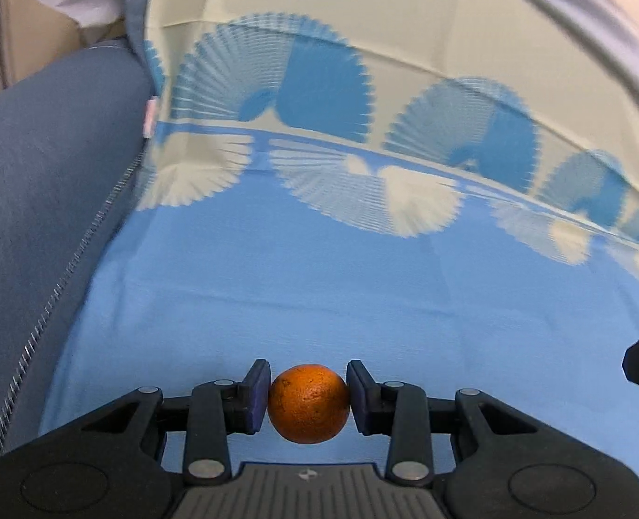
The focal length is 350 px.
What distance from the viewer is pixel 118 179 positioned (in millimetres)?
321

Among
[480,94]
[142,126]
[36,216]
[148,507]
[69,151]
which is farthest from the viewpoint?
[480,94]

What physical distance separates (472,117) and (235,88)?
1.077ft

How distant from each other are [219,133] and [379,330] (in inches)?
12.32

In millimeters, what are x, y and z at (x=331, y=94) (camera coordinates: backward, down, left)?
(-415, -215, -16)

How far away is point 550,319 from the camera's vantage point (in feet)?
1.13

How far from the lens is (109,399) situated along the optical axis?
204 millimetres

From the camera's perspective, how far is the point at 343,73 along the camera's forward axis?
40.1cm

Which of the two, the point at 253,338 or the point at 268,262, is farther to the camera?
the point at 268,262

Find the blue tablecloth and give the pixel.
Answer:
[321, 276]

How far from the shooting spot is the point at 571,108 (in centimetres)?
42.4

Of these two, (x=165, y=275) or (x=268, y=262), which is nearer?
(x=165, y=275)

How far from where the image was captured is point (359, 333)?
11.56 inches

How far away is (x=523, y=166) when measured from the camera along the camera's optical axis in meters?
0.48

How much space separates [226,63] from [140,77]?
4.23 inches

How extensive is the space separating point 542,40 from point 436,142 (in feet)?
0.84

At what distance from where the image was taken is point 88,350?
0.727ft

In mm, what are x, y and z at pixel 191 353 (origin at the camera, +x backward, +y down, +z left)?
(-248, 71, 99)

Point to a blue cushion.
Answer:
(31, 206)
